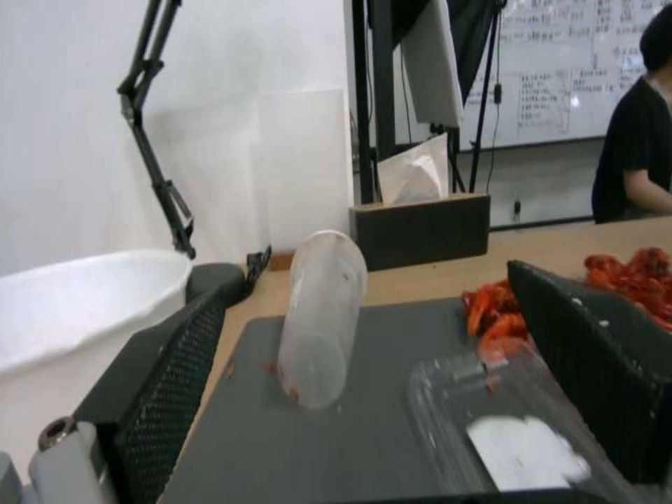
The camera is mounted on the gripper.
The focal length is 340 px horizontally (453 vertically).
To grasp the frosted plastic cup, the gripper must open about 6.9 centimeters.
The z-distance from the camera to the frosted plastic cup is 29.1 centimeters.
